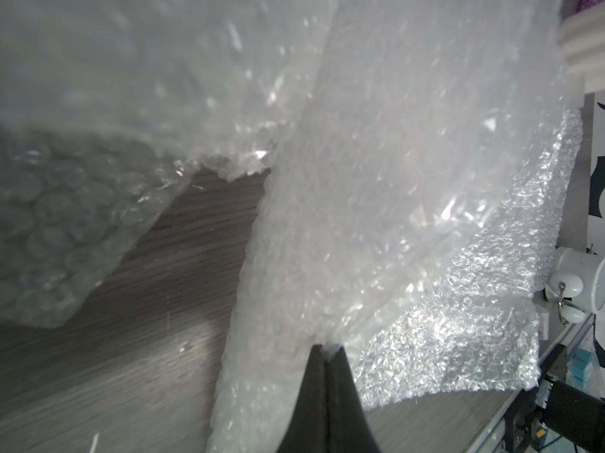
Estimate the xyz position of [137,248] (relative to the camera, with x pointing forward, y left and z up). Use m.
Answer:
(0.108, 0.066, -0.008)

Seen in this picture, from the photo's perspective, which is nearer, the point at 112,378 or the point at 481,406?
the point at 112,378

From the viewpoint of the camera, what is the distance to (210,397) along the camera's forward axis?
129mm

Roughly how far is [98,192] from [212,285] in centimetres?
5.6

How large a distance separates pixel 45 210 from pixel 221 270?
62 mm

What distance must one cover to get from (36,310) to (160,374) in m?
0.049

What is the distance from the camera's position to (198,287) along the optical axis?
0.121m

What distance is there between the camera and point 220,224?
0.401ft

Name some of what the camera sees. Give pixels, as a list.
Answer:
- bubble wrap (385, 196)

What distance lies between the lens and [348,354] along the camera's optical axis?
171mm

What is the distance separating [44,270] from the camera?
0.305 ft

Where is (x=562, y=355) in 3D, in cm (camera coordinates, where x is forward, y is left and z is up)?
(37.9, -41.6, -19.3)

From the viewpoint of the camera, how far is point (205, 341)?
12.5 centimetres

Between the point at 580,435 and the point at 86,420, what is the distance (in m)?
0.500

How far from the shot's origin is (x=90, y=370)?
106 mm

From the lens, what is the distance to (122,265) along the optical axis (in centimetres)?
10.7

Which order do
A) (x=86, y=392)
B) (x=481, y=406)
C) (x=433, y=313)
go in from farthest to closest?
(x=481, y=406) → (x=433, y=313) → (x=86, y=392)

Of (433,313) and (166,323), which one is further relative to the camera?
(433,313)
